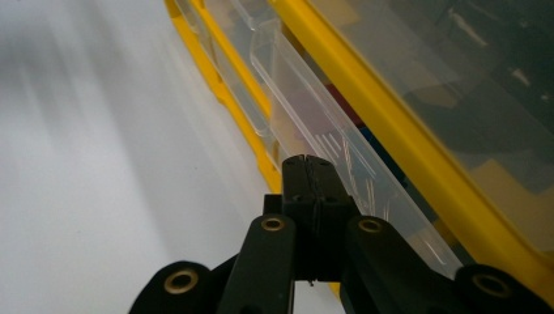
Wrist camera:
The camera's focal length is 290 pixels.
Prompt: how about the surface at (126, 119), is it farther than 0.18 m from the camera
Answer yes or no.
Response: Yes.

